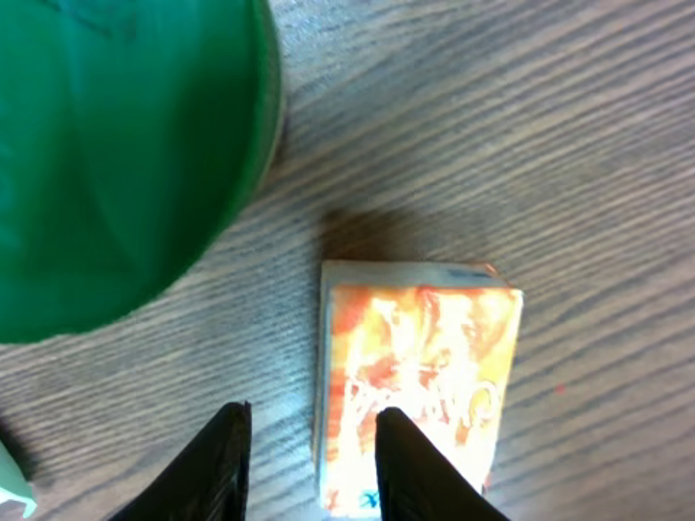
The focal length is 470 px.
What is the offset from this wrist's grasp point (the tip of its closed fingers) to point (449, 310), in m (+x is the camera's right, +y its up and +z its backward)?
(0.033, 0.022, -0.029)

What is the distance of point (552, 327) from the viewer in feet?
0.525

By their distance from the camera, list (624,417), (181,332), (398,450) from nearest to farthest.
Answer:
(398,450)
(181,332)
(624,417)

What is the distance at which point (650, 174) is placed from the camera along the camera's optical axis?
14.8 cm

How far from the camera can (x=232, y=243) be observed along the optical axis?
13.9cm

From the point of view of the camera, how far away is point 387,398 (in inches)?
5.02

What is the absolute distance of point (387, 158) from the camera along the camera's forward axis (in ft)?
0.450

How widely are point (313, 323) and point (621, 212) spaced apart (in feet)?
0.335

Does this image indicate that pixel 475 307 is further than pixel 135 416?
No

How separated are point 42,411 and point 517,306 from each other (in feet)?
0.499

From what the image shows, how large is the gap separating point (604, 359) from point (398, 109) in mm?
111

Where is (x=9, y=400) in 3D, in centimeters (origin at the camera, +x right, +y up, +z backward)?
(-11.1, -4.6, -14.6)

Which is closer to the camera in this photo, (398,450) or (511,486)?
(398,450)

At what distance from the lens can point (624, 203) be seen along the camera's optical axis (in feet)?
0.490

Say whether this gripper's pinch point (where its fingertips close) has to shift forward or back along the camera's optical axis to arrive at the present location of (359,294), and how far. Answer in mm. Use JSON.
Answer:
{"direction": "forward", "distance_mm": 26}

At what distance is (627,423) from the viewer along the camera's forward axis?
6.90 inches

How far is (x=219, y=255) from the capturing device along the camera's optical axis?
14.0 cm

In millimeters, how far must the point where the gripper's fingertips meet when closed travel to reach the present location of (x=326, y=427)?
36

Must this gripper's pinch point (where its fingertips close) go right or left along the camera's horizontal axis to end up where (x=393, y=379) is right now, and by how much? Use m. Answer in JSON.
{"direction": "right", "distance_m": 0.018}

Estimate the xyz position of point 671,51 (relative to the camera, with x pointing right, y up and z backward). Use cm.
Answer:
(9.1, 5.9, -13.7)

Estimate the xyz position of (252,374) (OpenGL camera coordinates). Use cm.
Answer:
(-3.1, -3.7, -15.3)

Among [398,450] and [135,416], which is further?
[135,416]

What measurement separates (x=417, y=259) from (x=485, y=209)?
0.025m

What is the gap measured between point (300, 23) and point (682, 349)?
0.165 m

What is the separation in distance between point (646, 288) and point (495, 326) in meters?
0.068

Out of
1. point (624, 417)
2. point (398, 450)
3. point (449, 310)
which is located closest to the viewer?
point (398, 450)

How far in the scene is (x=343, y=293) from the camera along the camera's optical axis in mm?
120
